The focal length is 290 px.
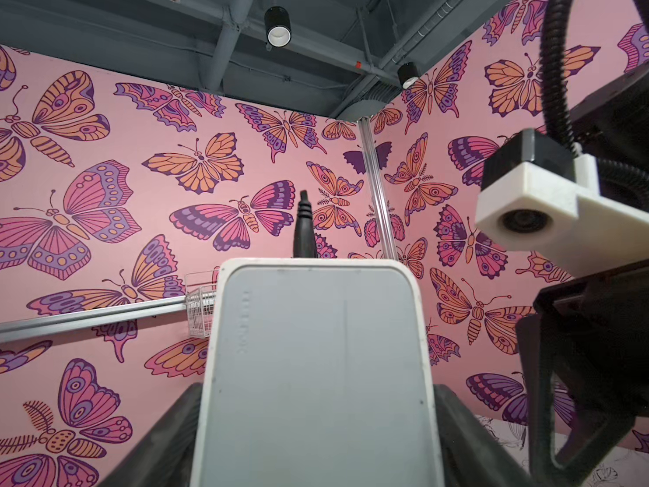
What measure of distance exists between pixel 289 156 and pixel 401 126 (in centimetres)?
40.9

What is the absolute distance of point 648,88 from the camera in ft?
0.532

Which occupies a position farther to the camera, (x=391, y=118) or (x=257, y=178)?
(x=391, y=118)

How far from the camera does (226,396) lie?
8.7 cm

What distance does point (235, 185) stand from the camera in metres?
0.820

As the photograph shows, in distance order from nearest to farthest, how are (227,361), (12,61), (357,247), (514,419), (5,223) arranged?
1. (227,361)
2. (5,223)
3. (12,61)
4. (514,419)
5. (357,247)

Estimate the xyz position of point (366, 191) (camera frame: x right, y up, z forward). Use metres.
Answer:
(0.154, 0.184, 1.098)

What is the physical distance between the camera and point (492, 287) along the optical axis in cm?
79.7

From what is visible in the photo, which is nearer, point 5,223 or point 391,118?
point 5,223

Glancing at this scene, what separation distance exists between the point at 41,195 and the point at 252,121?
1.793ft

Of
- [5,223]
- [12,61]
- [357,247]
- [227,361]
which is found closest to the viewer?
[227,361]

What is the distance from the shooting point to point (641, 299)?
135mm

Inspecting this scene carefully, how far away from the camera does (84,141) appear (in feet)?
2.109

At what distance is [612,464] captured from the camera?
0.540 m

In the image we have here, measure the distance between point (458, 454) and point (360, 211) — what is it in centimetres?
99.3

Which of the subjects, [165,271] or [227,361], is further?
[165,271]

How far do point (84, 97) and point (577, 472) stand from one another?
949 millimetres

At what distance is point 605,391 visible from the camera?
164 mm

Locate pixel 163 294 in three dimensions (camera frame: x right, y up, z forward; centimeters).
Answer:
(-36.2, -10.5, 65.8)

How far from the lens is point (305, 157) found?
983 mm

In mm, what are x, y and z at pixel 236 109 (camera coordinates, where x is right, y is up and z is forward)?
(-270, 384, 886)

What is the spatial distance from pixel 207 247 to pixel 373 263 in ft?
2.312

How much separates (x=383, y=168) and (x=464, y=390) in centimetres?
72.0
